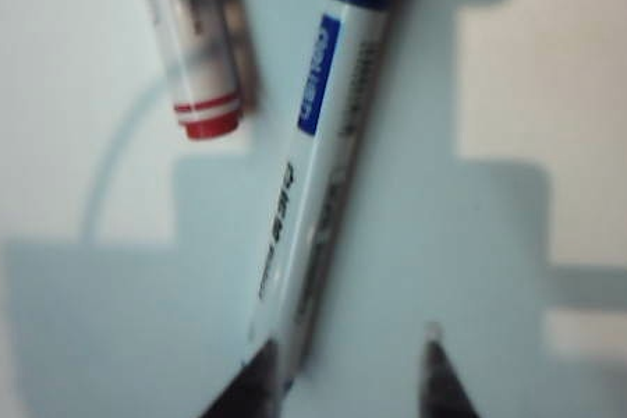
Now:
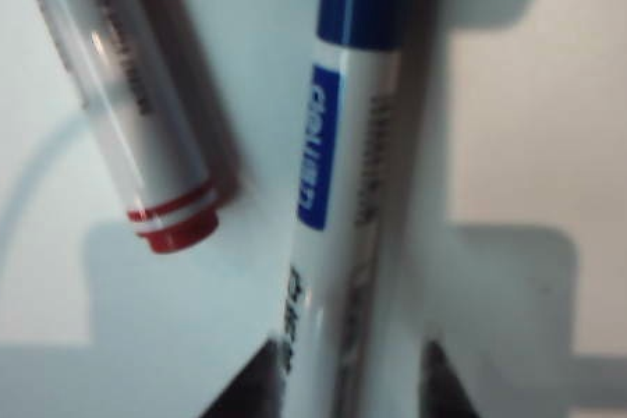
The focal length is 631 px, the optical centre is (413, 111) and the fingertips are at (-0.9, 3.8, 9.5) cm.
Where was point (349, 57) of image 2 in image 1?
[348, 11]
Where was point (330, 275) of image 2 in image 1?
[315, 172]
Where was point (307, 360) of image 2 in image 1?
[291, 233]
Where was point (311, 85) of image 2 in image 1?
[319, 29]
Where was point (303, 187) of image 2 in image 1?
[303, 103]
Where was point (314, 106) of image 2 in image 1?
[319, 44]
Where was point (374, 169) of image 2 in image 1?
[356, 96]
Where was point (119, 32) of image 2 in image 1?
out of view
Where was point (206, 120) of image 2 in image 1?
[238, 48]
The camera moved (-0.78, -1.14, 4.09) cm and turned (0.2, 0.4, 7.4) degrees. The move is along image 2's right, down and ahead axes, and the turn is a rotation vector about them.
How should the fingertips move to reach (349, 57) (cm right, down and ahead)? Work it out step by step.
In image 1: (348, 11)
Lens distortion: small
Corrected for the turn = (348, 11) rotated by (-0.2, -0.4, -7.4) degrees = (331, 23)
Disparity in y = 23 - 57 = -34 px
Pixels from centre = 23 - 111 = -88 px
Depth = (focal length * move down - pixels from centre * move ahead) / disparity = (631 * (-1.14) - (-88) * 4.09) / (-34) = (-719.34 - (-359.92)) / (-34) = -359.42 / (-34) = 10.6 cm
Right of the camera = (x - centre x) * depth / focal length = (349 - 413) * 10.6 / 631 = -1.1 cm
Down from the camera = (y - centre y) * depth / focal length = (57 - 111) * 10.6 / 631 = -0.9 cm
From the fingertips = (right, down, depth) - fingertips = (-1.1, -0.9, 10.6) - (-0.9, 3.8, 9.5) = (-0.2, -4.7, 1.1) cm
Would the fingertips close on that exact spot? no
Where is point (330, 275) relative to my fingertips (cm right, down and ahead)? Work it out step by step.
In image 1: (315, 172)
Lens distortion: small
Corrected for the turn = (315, 172) rotated by (-0.2, -0.4, -7.4) degrees = (319, 187)
Disparity in y = 187 - 275 = -88 px
Pixels from centre = 187 - 111 = 76 px
Depth = (focal length * move down - pixels from centre * move ahead) / disparity = (631 * (-1.14) - 76 * 4.09) / (-88) = (-719.34 - 310.84) / (-88) = -1030.18 / (-88) = 11.7 cm
Right of the camera = (x - centre x) * depth / focal length = (330 - 413) * 11.7 / 631 = -1.5 cm
Down from the camera = (y - centre y) * depth / focal length = (275 - 111) * 11.7 / 631 = 3.0 cm
From the fingertips = (right, down, depth) - fingertips = (-1.5, 3.0, 11.7) - (-0.9, 3.8, 9.5) = (-0.6, -0.8, 2.2) cm
Would the fingertips close on that exact spot? no
